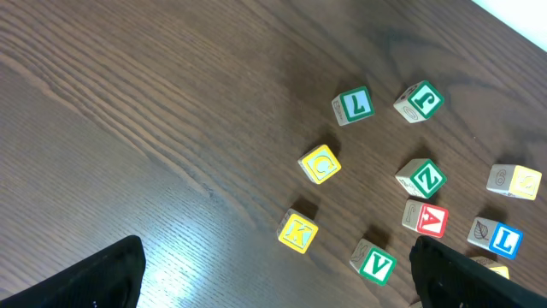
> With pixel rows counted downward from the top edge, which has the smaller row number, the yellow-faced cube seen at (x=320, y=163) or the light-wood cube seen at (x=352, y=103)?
The light-wood cube
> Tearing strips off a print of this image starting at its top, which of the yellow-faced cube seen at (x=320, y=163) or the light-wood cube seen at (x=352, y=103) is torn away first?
The light-wood cube
